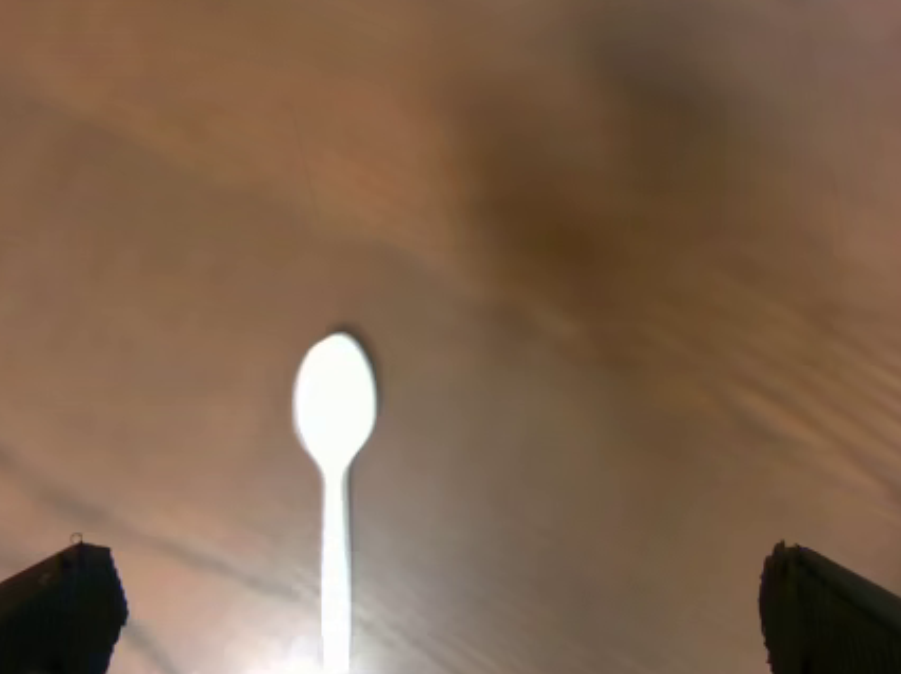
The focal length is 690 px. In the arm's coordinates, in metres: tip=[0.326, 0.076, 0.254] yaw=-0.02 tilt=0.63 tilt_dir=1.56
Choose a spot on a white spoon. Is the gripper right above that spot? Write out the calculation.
White spoon: at (335, 379)
Going straight down, the gripper lands at: (432, 495)
Gap right in the picture ≈ -0.051 m
Gap up in the picture ≈ 0.059 m
Picture right, in the arm's axes = (cos(yaw), sin(yaw)) = (cos(-0.02), sin(-0.02)) = (1.000, -0.020)
Picture up, in the arm's axes = (-sin(yaw), cos(yaw)) = (0.020, 1.000)
Move = gap right × picture right + gap up × picture up = -0.051 × (1.000, -0.020) + 0.059 × (0.020, 1.000) = (-0.050, 0.060) m
Target = tip + move = (0.326, 0.076) + (-0.050, 0.060) = (0.276, 0.136) m
Length of the move = √((-0.050)² + 0.060²) = 0.078 m
Lined up (within 0.02 m)? 0.078 ≥ 0.02, so no
